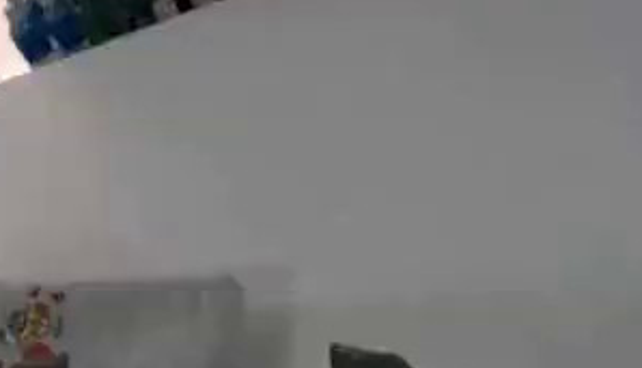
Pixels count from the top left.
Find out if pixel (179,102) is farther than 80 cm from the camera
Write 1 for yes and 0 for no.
0
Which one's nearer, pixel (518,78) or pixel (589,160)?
pixel (589,160)
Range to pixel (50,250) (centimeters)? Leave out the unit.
37.5
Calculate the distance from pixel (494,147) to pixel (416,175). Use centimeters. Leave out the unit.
3.5
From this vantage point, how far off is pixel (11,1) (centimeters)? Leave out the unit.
134.2
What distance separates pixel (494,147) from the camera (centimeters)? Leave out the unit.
33.4
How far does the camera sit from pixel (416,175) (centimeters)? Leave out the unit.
33.5
